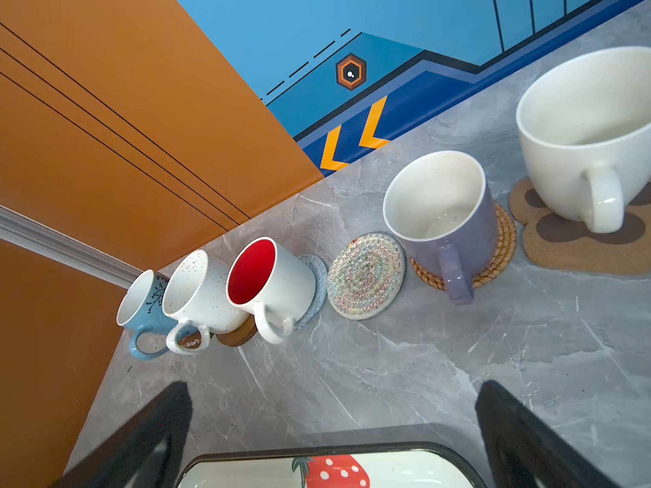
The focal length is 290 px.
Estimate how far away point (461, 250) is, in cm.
22.5
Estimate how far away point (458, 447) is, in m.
0.222
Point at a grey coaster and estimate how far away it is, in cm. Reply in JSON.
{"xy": [314, 261], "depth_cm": 41.3}
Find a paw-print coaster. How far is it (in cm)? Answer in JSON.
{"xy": [560, 245], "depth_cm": 24.5}
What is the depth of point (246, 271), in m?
0.372
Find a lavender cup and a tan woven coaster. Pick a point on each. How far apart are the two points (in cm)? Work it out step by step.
Lavender cup: pixel (438, 203), depth ~ 29.1 cm
Tan woven coaster: pixel (506, 229), depth ~ 27.9 cm
Gap in the image plane ~ 6.7 cm
Depth gap = 29.1 - 27.9 = 1.2 cm
Straight-line distance = sqrt(gap in the image plane**2 + depth gap**2) = sqrt(6.7**2 + 1.2**2) = 6.8 cm
